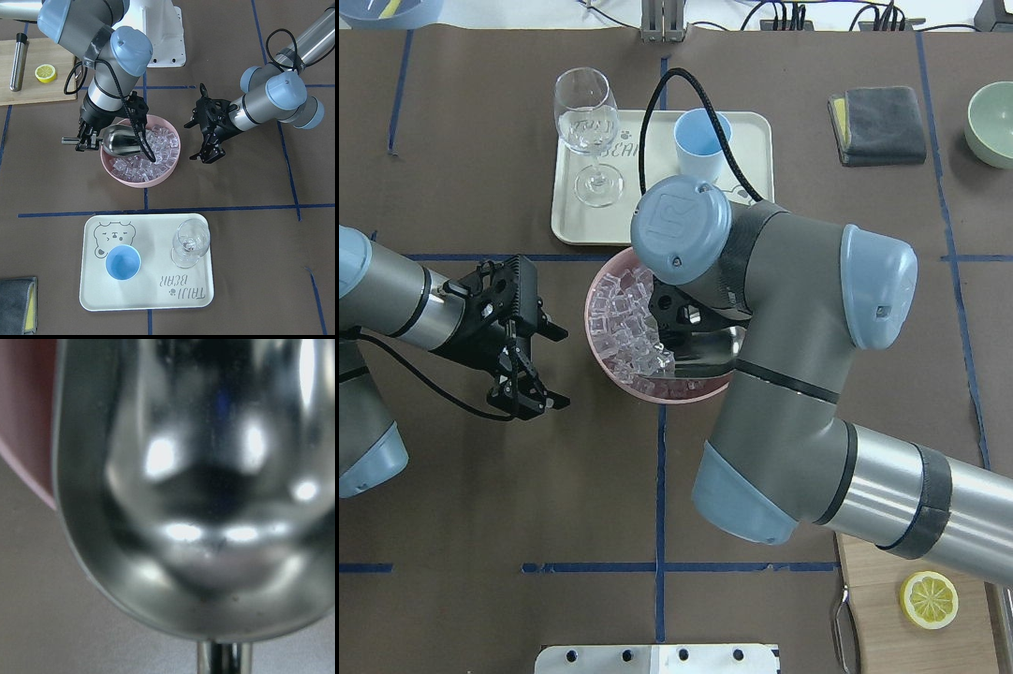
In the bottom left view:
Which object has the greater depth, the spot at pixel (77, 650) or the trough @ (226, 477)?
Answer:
spot at pixel (77, 650)
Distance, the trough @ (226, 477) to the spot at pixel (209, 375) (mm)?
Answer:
27
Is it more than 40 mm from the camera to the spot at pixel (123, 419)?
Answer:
yes
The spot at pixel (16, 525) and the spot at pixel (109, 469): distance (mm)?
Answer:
147
